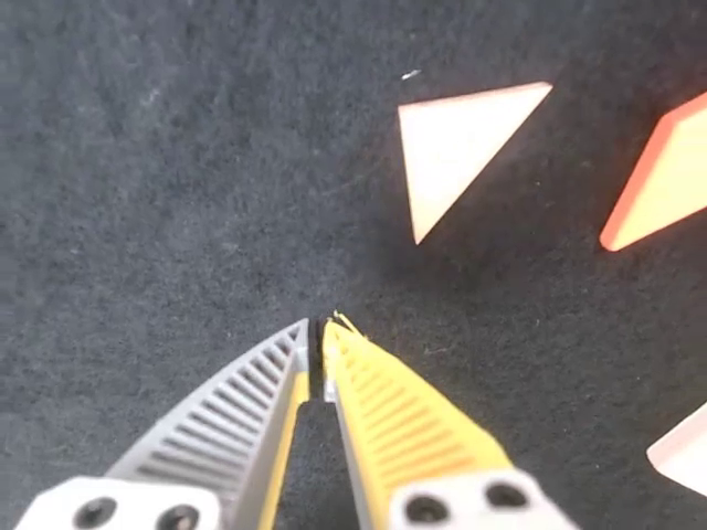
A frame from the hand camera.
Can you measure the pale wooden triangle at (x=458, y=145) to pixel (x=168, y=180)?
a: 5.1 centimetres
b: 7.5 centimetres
b
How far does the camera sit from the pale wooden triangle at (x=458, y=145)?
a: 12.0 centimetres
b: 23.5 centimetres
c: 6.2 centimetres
a
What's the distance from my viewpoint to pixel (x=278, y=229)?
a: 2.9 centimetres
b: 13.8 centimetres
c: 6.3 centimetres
b
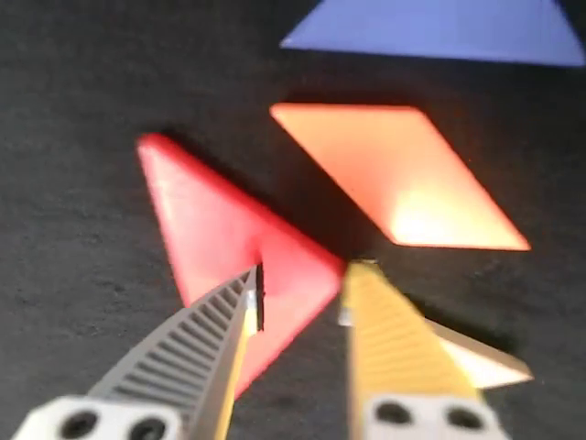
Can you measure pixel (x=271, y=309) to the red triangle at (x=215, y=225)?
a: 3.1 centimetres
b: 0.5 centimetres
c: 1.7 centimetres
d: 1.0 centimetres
a
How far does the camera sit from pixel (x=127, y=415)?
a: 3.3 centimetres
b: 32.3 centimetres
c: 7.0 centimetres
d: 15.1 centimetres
c
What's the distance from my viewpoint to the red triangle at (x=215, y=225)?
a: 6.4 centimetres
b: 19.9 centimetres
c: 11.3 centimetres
c
